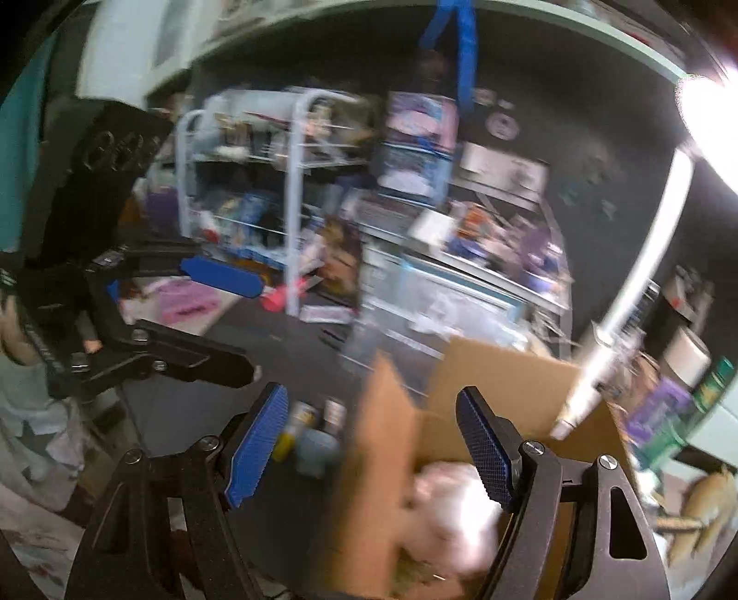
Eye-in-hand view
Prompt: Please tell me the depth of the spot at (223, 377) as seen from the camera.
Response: 104 mm.

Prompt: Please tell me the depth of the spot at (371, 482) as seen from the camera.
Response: 131 mm.

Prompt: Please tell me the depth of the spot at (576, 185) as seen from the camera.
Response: 365 mm.

